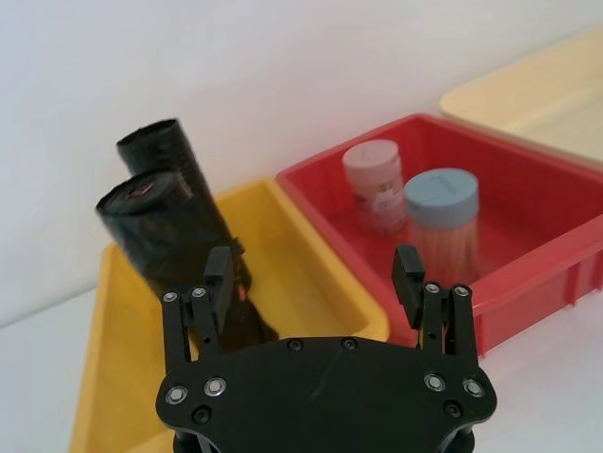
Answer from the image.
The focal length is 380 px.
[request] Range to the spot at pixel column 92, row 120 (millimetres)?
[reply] Approx. 347 millimetres
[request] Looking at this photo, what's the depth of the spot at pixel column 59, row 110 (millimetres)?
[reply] Approx. 333 millimetres
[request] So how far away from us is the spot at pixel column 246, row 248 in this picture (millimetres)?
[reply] Approx. 430 millimetres
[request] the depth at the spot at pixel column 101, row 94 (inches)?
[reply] Approx. 13.4 inches
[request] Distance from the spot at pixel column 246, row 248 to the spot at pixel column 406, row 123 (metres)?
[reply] Approx. 0.241 metres
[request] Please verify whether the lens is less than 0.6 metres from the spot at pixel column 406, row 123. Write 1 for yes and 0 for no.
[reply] 1
